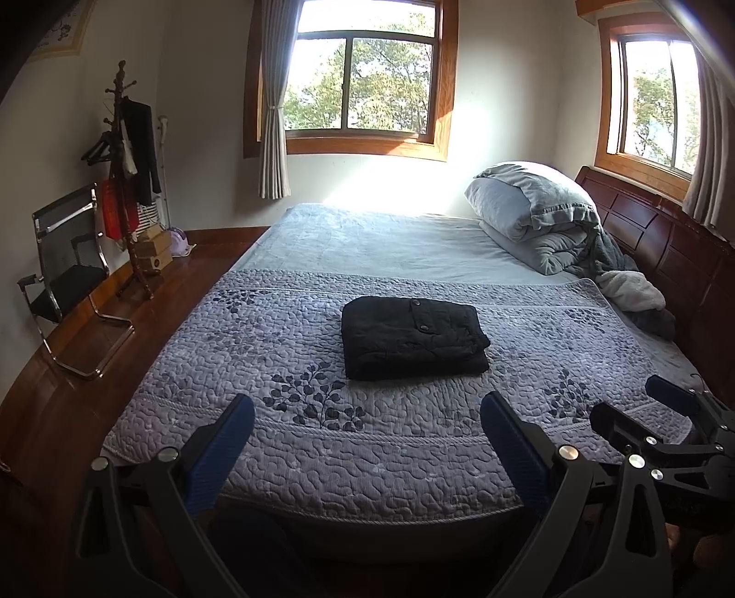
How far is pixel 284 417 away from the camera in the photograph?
0.478 m

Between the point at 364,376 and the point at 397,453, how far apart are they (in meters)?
0.172

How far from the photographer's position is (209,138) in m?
1.822

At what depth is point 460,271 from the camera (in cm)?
108.3

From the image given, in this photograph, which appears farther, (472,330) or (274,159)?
(274,159)

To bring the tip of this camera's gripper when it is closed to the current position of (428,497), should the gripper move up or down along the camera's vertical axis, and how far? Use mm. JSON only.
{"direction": "down", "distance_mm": 257}

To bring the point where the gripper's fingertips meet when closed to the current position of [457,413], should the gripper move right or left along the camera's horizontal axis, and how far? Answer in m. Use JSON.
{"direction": "right", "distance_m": 0.179}

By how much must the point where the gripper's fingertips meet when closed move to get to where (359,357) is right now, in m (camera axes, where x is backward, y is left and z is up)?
(-0.418, 0.015, -0.053)

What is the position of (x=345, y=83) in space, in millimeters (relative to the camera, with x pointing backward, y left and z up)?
(-1724, 179, 1856)

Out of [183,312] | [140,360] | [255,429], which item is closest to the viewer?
[255,429]

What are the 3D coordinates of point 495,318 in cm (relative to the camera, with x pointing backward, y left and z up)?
(-80.7, -39.7, -1.8)

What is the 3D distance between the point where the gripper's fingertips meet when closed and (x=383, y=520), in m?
0.364

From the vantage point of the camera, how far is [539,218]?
1049mm

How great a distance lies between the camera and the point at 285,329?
0.693 meters

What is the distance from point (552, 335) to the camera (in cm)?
73.0

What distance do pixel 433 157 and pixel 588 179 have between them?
49.58 inches

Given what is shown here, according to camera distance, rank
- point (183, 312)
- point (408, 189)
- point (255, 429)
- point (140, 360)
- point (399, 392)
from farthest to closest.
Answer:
point (408, 189)
point (183, 312)
point (140, 360)
point (399, 392)
point (255, 429)

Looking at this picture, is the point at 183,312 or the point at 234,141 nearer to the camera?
the point at 183,312

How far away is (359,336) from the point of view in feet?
1.926

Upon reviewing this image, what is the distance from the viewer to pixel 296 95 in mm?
1771

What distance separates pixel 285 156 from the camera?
1891 mm

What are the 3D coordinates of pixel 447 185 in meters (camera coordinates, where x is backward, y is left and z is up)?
(-2.120, -0.671, 1.064)

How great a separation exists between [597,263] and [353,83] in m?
2.160

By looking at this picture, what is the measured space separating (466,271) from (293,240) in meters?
0.774

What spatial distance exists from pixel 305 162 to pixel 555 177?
5.986 feet

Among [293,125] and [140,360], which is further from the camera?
[293,125]

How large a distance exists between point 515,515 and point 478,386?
0.972 feet
